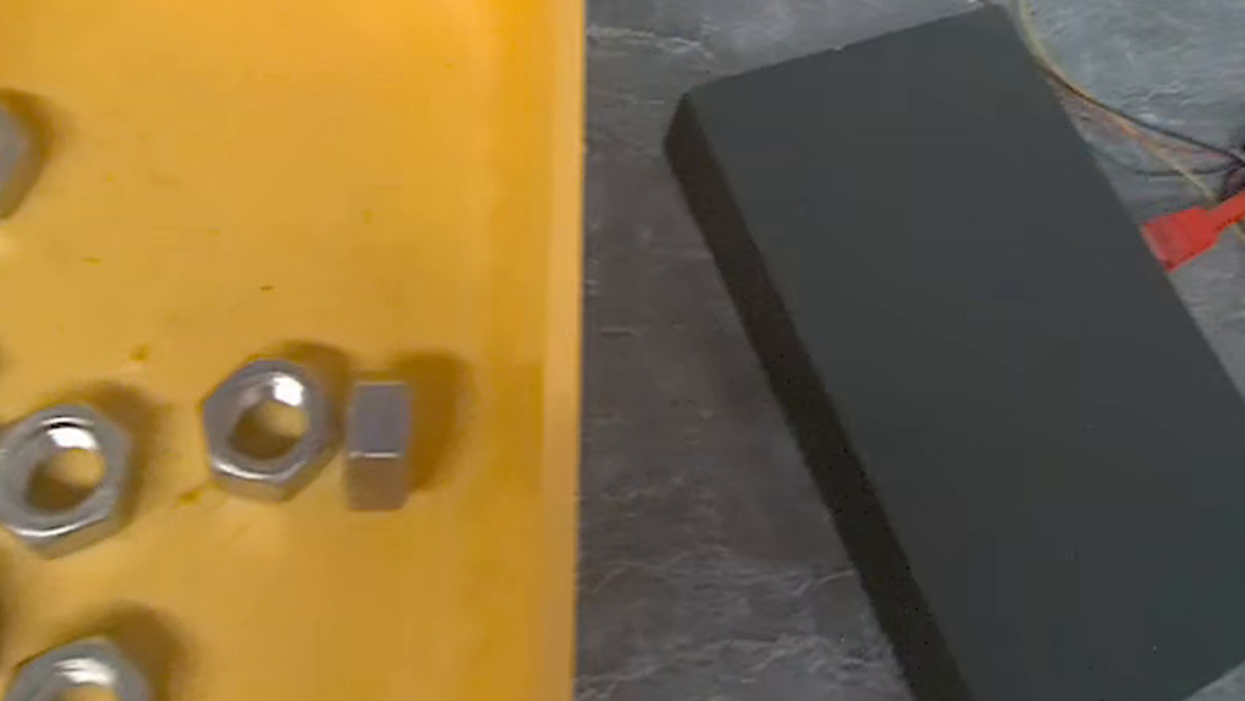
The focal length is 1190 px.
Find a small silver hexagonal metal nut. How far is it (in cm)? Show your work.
Pixel: (266, 418)
Edges: (252, 361), (286, 498)
Span in pixels = √((286 − 252)² + (498 − 361)²) = 141 px
True span ≈ 2.7 cm
Distance from the camera = focal length × true span / span in pixels = 1190 × 2.7 / 141 = 22.8 cm
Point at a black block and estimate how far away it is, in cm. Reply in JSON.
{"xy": [1076, 529], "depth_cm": 25.8}
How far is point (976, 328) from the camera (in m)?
0.28
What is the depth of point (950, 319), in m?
0.28
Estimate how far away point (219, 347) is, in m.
0.25
